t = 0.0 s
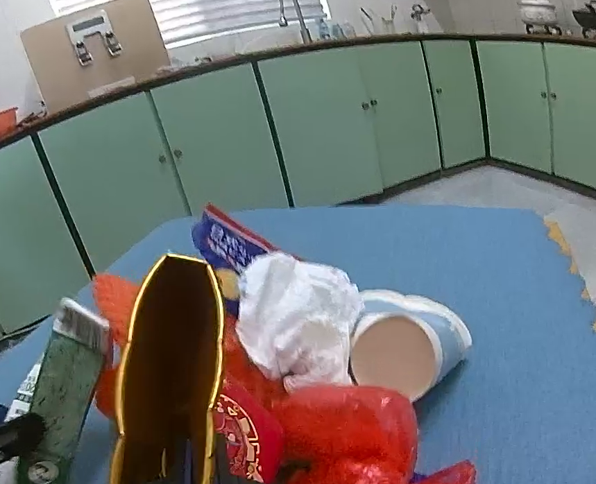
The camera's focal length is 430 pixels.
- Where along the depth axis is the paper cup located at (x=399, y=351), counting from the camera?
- It's roughly 0.22 m from the lens.
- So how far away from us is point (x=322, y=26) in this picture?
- 2.24 m from the camera.
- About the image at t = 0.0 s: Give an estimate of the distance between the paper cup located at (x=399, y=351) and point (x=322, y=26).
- roughly 2.41 m
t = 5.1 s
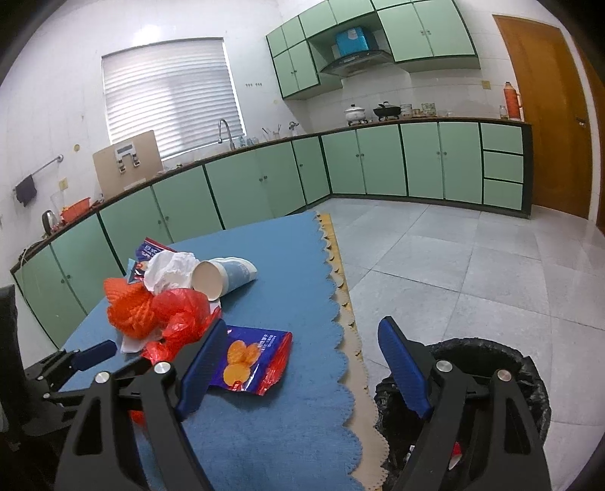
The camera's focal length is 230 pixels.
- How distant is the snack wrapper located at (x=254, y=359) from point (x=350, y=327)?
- 0.10 m or so.
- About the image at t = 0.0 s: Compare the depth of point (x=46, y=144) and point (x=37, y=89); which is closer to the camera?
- That's point (x=46, y=144).
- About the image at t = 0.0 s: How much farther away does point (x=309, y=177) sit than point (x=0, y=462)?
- by 1.70 m
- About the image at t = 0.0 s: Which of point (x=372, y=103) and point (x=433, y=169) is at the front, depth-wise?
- Point (x=372, y=103) is nearer the lens.
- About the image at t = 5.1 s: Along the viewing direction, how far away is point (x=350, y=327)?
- That's 0.22 m.
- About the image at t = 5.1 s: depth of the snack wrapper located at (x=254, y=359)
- The depth is 0.18 m.
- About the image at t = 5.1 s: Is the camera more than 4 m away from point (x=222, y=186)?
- no
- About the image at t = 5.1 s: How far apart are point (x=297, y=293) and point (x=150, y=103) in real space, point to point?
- I'd say 2.37 m.
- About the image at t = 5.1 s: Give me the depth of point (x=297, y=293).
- It's roughly 0.28 m from the lens.
